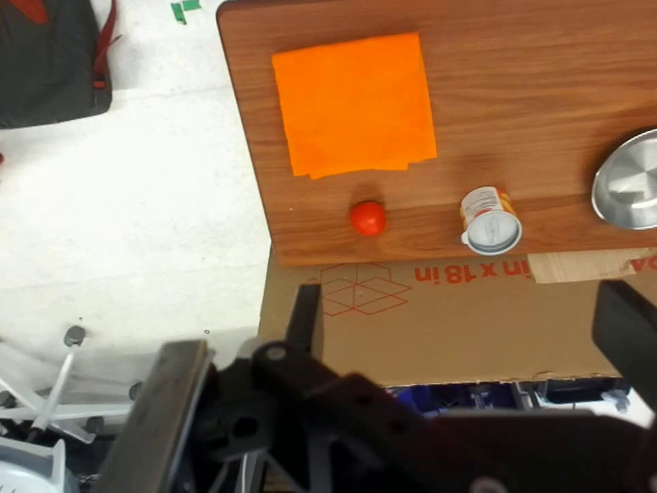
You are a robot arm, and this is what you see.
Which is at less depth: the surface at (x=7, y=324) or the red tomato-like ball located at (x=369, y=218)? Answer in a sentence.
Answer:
When the surface at (x=7, y=324) and the red tomato-like ball located at (x=369, y=218) are compared by distance to the camera, the closer is the red tomato-like ball located at (x=369, y=218).
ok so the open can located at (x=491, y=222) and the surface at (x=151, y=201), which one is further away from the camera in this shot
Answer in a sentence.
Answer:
Of the open can located at (x=491, y=222) and the surface at (x=151, y=201), the camera is farther from the surface at (x=151, y=201).
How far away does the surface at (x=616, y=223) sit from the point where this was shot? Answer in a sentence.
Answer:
Seen from the camera, the surface at (x=616, y=223) lies at a depth of 561 millimetres.
